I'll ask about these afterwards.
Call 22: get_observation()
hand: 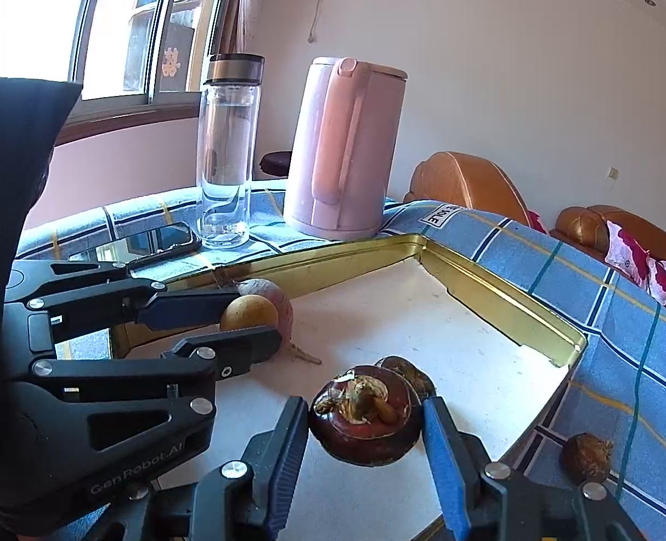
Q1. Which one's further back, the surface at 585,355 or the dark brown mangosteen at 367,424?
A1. the surface at 585,355

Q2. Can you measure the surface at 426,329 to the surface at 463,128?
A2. 233.6cm

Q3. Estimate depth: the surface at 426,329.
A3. 26.1cm

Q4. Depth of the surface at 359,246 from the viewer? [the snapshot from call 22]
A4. 29.1cm

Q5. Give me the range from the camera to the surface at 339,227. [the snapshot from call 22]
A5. 41.8cm

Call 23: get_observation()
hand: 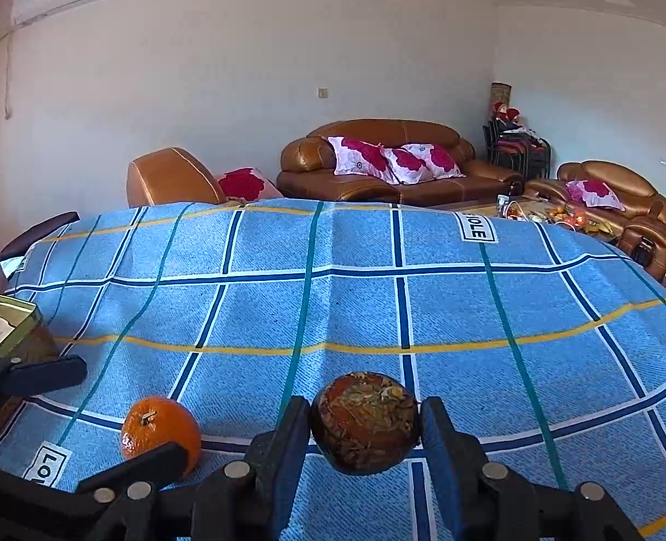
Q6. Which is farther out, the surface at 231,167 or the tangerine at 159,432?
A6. the surface at 231,167

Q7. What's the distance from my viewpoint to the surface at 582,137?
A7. 280.2cm

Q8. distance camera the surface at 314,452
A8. 15.3cm

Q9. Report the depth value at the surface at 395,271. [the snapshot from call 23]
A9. 27.8cm

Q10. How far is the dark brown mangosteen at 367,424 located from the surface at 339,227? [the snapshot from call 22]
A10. 33.3cm

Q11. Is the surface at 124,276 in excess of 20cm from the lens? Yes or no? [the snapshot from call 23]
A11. yes

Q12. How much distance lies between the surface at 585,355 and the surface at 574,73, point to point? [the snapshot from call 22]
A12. 268.0cm

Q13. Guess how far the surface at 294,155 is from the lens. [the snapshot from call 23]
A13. 247.8cm

